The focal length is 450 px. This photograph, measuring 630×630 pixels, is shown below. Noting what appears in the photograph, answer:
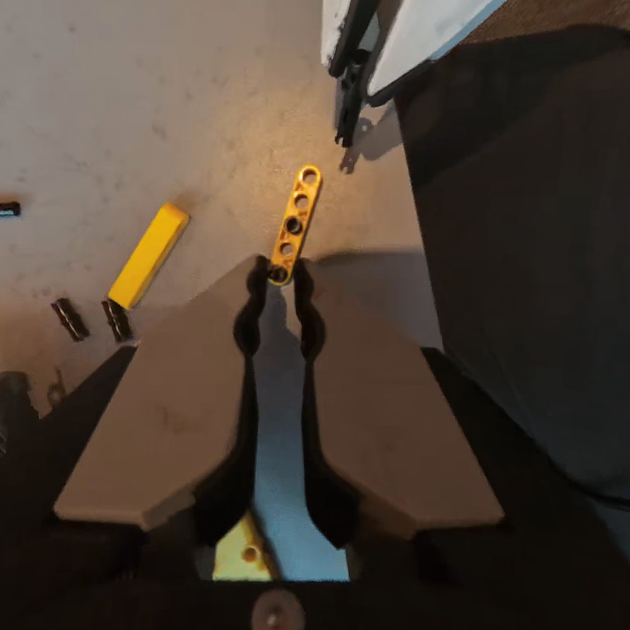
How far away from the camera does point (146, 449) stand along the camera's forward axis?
7.2cm

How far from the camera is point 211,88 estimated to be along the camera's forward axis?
145 mm

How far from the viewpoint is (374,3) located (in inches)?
3.94

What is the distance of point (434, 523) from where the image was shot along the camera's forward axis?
6.6 cm

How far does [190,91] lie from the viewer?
145 millimetres

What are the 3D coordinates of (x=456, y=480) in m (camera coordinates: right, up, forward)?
(0.021, -0.025, 0.071)

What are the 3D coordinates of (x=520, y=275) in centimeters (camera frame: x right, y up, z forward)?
(11.1, 2.2, 25.7)

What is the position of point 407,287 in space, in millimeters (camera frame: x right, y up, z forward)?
(30, 10, 155)

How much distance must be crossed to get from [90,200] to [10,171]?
31mm

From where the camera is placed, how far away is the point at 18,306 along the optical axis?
0.158 m

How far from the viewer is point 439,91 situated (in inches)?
10.30

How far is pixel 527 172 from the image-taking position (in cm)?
24.1

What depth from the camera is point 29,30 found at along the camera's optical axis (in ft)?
0.468
